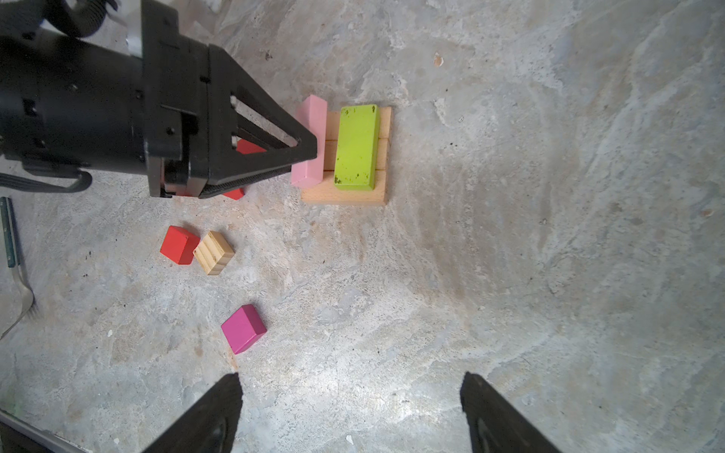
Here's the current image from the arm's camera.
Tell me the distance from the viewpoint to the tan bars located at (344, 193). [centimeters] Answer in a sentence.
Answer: The camera is separated from the tan bars located at (344, 193) by 21.4cm.
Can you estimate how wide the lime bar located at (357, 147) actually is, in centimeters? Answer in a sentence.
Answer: From the image, the width of the lime bar located at (357, 147) is estimated at 3.3cm.
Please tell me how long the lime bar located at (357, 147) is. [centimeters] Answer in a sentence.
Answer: Measured along its longest side, the lime bar located at (357, 147) is about 6.3cm.
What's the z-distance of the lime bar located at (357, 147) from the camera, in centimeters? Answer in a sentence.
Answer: Along the camera's viewing axis, the lime bar located at (357, 147) is 19.8cm out.
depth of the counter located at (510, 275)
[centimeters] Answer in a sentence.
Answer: The distance from the camera to the counter located at (510, 275) is 18.5cm.
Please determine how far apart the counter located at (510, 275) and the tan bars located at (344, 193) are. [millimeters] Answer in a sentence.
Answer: The straight-line distance between the counter located at (510, 275) and the tan bars located at (344, 193) is 138mm.
